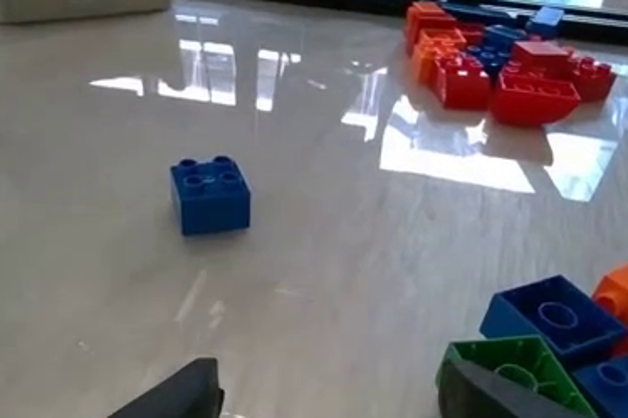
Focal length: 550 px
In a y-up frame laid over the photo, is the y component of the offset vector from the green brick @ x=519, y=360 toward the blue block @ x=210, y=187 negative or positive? Positive.
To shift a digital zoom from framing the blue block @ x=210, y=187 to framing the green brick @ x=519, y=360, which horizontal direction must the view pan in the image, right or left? Right.
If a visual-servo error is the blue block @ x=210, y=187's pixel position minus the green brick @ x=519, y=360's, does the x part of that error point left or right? Left.
